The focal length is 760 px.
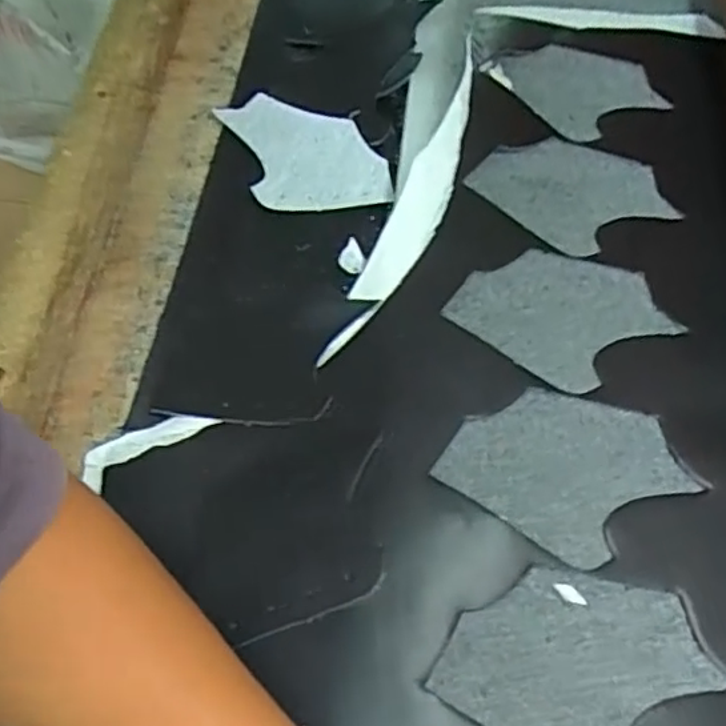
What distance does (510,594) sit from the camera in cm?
39.6

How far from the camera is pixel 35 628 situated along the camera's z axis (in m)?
0.29

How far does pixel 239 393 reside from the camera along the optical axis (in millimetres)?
456

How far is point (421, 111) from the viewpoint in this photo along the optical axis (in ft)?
1.90

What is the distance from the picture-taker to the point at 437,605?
391 millimetres

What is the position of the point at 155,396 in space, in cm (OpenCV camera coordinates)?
(-12.5, 2.0, 45.6)

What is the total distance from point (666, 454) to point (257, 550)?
244mm

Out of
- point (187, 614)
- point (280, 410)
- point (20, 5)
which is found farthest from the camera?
point (20, 5)

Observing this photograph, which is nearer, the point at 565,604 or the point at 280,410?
the point at 565,604

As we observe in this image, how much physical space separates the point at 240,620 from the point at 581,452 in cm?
21.4

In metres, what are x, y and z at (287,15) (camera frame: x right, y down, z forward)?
(-0.060, -0.276, 0.607)

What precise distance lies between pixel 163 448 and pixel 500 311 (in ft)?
0.74

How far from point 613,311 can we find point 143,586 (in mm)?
340

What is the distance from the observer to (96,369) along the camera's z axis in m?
0.46

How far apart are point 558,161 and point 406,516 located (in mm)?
295

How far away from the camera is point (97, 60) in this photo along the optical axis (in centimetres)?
52.4

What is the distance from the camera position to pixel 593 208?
1.745 feet

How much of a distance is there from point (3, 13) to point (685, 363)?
52.41 inches

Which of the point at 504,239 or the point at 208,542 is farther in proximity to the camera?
the point at 504,239

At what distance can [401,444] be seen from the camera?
1.432ft

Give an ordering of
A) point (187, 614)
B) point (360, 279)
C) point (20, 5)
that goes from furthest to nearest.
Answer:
point (20, 5) → point (360, 279) → point (187, 614)

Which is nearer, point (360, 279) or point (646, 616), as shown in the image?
point (646, 616)

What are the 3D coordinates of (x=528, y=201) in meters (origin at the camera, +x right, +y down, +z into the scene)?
(0.117, -0.114, 0.538)
